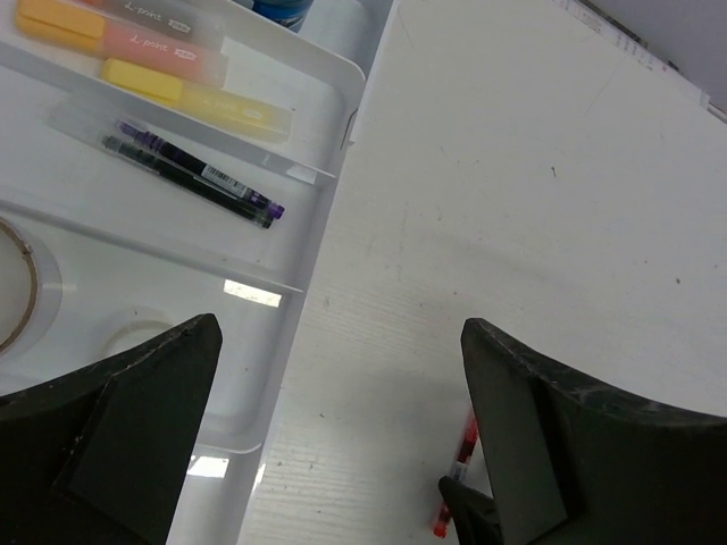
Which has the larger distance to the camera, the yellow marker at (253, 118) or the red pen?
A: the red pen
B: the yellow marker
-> A
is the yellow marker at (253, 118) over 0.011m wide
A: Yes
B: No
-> A
